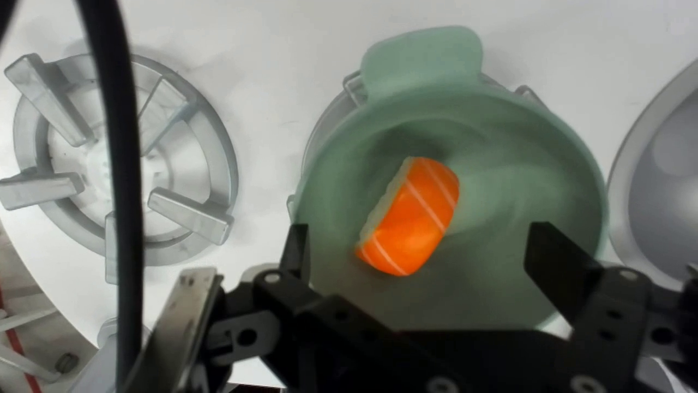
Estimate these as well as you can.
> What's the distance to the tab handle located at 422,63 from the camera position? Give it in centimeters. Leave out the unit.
12.4
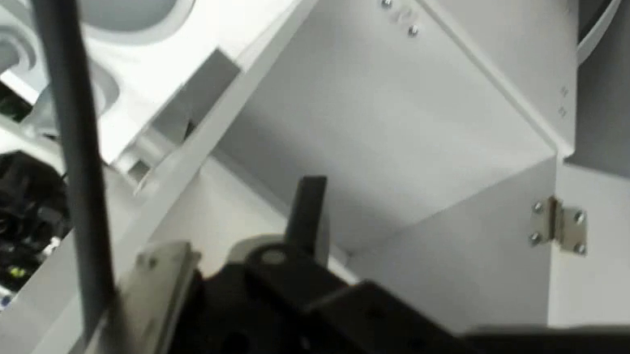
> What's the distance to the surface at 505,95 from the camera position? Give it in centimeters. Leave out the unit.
47.6
